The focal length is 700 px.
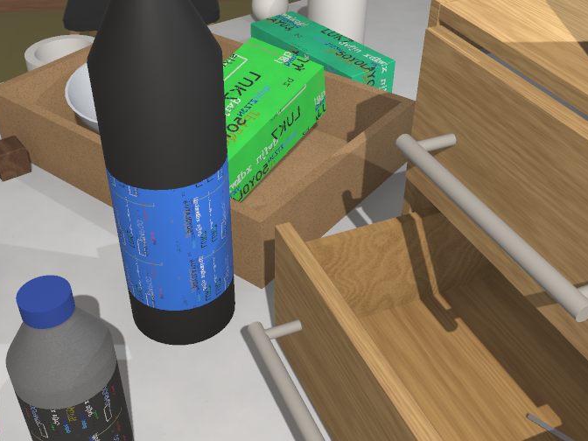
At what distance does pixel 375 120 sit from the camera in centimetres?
76.7

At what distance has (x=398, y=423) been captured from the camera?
37.2 centimetres

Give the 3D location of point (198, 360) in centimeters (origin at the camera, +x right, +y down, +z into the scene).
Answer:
(-7.6, 11.1, 55.3)

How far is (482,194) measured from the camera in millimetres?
431

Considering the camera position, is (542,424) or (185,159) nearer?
(185,159)

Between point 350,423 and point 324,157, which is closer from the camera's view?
point 350,423

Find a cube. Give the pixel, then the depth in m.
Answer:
(9, 157), 0.729 m

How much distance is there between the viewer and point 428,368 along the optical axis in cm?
53.4

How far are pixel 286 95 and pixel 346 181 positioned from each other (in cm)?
10.1

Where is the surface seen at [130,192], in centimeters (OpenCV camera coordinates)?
(-11.2, -1.9, 47.5)

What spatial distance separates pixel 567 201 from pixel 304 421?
7.72 inches

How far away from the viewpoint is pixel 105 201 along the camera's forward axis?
710mm

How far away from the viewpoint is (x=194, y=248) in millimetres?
507

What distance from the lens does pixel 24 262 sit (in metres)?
0.639

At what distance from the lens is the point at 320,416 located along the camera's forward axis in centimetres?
49.7

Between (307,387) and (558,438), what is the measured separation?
176mm

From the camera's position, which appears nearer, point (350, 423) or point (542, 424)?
point (350, 423)

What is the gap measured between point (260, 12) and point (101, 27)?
0.651 metres
